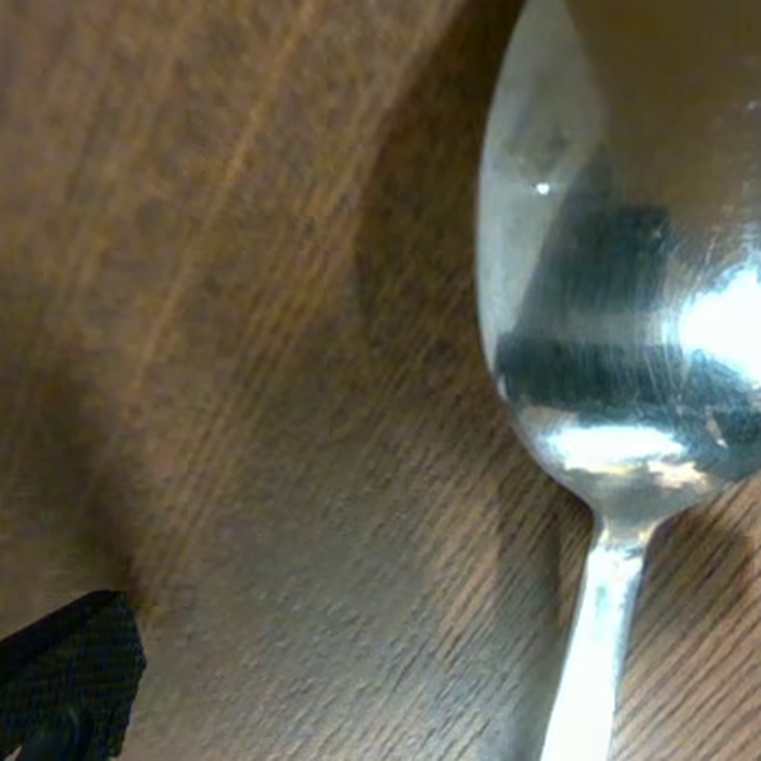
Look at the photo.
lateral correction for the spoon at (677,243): right
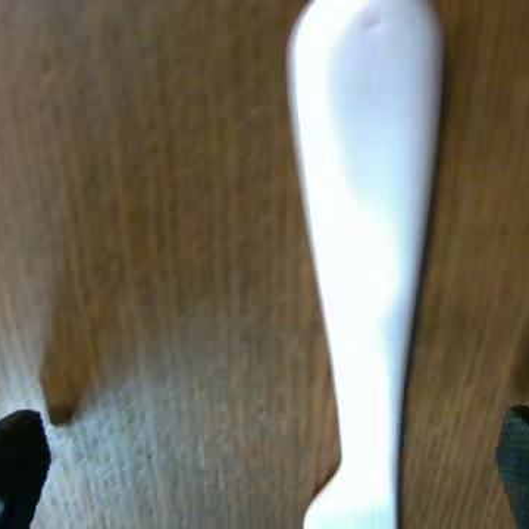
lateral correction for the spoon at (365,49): right
